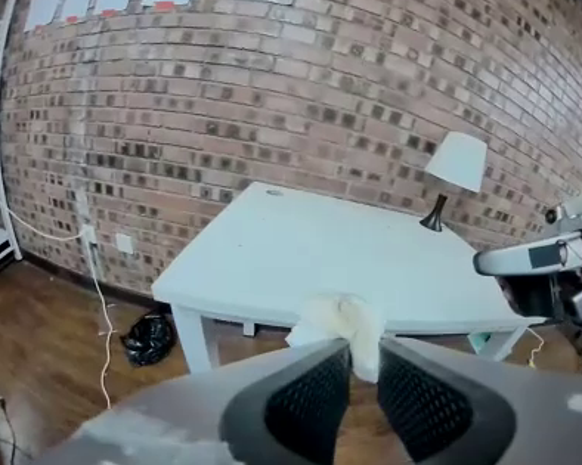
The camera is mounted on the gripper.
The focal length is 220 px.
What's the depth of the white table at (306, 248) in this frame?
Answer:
Roughly 0.467 metres
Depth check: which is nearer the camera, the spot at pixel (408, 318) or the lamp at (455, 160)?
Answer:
The spot at pixel (408, 318)
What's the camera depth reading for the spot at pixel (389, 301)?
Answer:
Roughly 0.342 metres
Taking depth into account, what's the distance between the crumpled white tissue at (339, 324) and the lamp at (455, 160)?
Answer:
Roughly 0.735 metres
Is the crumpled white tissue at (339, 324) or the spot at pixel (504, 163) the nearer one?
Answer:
The crumpled white tissue at (339, 324)
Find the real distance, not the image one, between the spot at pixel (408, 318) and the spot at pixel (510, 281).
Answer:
Roughly 0.178 metres
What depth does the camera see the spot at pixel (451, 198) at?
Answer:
Roughly 0.791 metres
